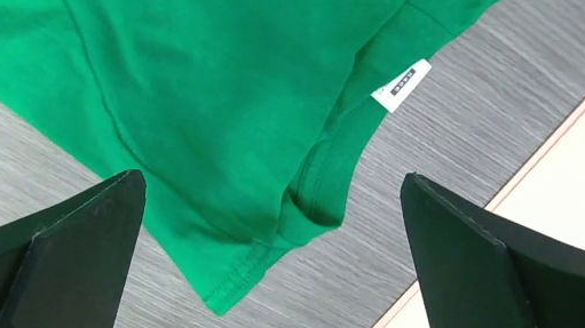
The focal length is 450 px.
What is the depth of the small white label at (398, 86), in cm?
22.5
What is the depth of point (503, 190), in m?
0.25
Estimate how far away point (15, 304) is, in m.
0.08
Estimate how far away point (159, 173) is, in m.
0.22
